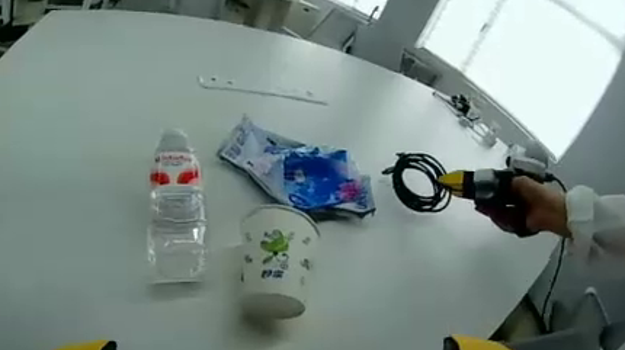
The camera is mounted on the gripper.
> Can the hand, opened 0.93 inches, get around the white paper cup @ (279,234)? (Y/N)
N.
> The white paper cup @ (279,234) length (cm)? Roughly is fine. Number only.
9
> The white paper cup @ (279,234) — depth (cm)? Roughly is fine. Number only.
25
